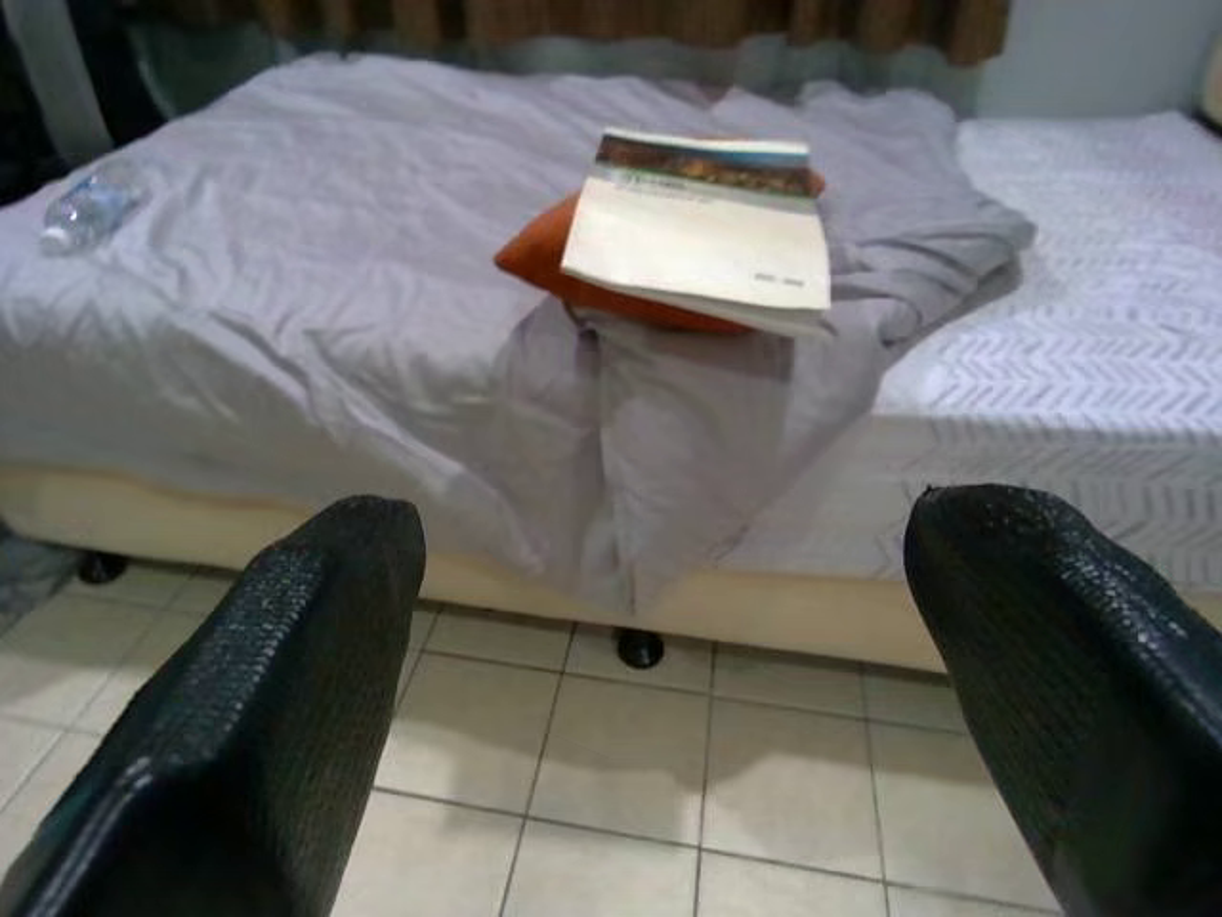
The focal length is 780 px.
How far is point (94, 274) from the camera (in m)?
0.789
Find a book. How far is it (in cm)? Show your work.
Position in the image: (703, 228)
Opposite edges: (585, 184), (827, 249)
Size in pixels = √((827 - 585)² + (249 - 184)²) = 251 px
True size ≈ 19.9 cm
Depth = focal length · true size / size in pixels = 780 · 19.9 / 251 = 61.8 cm
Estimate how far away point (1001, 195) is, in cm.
102.6
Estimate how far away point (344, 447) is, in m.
0.738
